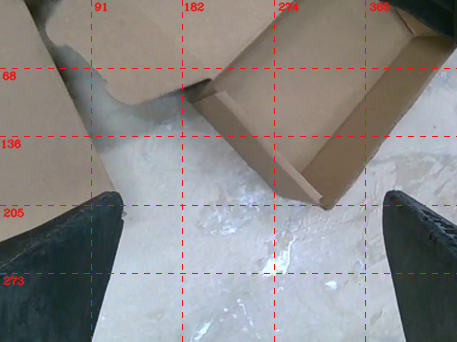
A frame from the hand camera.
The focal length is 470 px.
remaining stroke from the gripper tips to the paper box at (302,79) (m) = 0.166
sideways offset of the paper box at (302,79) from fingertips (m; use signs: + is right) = 0.027
